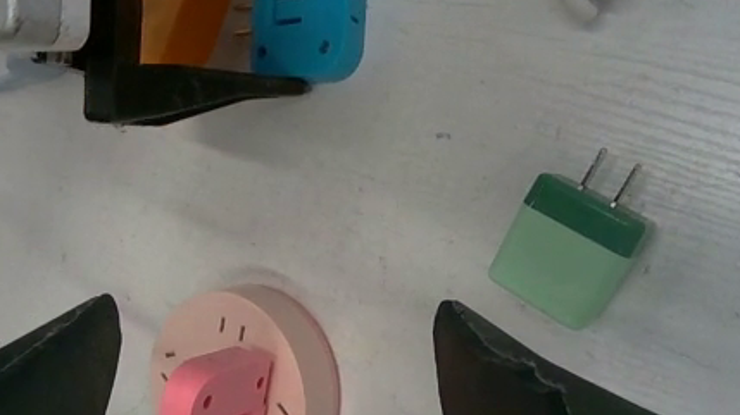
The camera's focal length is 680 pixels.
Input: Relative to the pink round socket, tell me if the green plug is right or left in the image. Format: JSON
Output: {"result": "right"}
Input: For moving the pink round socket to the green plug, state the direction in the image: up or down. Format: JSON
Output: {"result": "up"}
